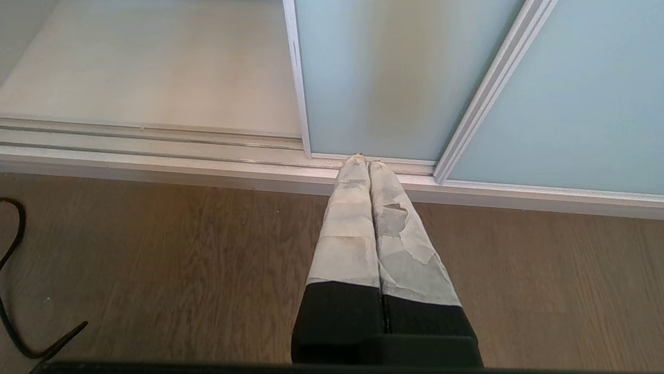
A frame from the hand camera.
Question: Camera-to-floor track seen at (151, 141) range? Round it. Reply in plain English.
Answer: From where the picture was taken, the floor track seen at (151, 141) is about 75cm away.

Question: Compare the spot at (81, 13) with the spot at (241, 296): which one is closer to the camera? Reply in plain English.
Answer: Of the spot at (81, 13) and the spot at (241, 296), the camera is closer to the spot at (241, 296).

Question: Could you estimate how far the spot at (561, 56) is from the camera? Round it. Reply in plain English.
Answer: The range from the camera to the spot at (561, 56) is 40cm.

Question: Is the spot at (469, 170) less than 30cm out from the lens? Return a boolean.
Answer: False

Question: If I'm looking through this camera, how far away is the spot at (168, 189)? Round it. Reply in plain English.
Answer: Seen from the camera, the spot at (168, 189) lies at a depth of 78cm.

